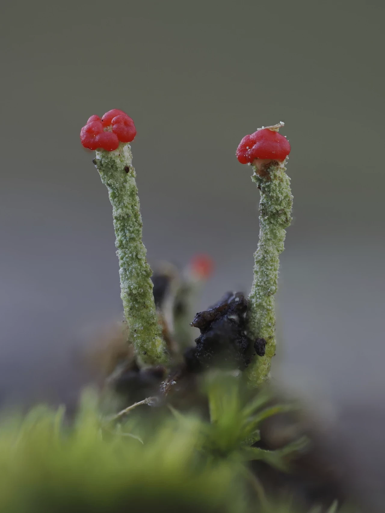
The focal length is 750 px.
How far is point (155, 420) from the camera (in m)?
0.045
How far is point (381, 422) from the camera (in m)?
0.048
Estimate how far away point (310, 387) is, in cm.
5.1
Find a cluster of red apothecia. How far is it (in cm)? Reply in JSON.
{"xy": [106, 136], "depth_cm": 4.4}
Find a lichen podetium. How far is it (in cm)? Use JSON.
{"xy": [131, 253], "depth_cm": 4.7}
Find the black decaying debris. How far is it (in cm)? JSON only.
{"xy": [223, 336], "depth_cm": 4.6}
